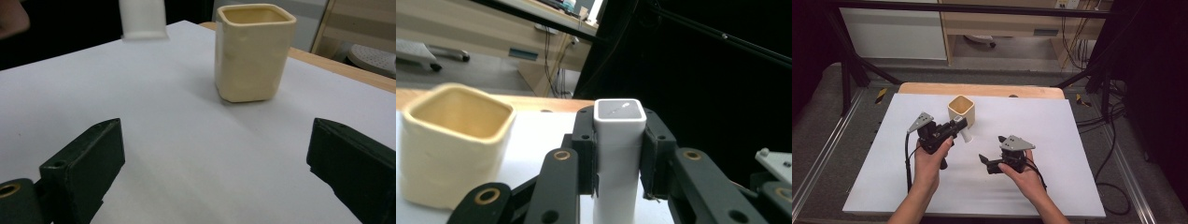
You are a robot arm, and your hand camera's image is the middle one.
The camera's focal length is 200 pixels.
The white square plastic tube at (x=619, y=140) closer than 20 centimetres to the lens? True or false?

True.

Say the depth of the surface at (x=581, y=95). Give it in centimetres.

159.2 centimetres.

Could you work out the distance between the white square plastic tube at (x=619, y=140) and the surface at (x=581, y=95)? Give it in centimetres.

151.3 centimetres.

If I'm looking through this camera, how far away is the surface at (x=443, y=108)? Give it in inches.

8.8 inches.

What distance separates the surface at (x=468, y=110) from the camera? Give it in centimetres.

24.2 centimetres.

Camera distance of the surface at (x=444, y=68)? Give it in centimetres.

154.5 centimetres.

